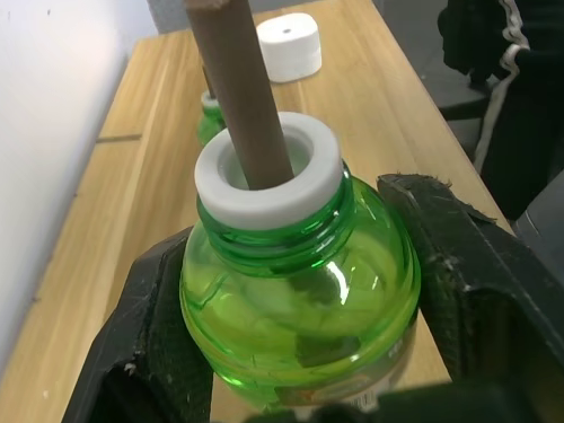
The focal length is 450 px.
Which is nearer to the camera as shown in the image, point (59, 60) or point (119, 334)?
point (119, 334)

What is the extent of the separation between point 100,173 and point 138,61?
164mm

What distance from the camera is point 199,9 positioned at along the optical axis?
0.187 ft

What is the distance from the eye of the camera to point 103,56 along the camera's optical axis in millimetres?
438

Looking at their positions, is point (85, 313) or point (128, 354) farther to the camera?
point (85, 313)

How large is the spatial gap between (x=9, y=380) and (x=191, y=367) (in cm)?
21.1

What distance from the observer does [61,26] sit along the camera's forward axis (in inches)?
13.94

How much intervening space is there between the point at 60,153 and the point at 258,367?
32.5 centimetres

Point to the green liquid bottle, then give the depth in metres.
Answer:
(299, 292), 0.072 metres

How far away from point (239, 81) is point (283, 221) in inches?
0.82

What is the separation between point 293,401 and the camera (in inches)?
2.98

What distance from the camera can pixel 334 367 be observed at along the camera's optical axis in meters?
0.074

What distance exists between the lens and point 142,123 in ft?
1.192

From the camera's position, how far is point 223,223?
67 mm

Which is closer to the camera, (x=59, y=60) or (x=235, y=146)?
(x=235, y=146)

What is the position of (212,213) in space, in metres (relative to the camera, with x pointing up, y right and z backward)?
(0.000, -0.011, -0.068)

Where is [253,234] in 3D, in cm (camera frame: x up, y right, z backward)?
(-0.3, -0.4, -6.6)

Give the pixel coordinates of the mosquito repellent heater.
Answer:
(288,44)

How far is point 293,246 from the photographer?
0.068 m
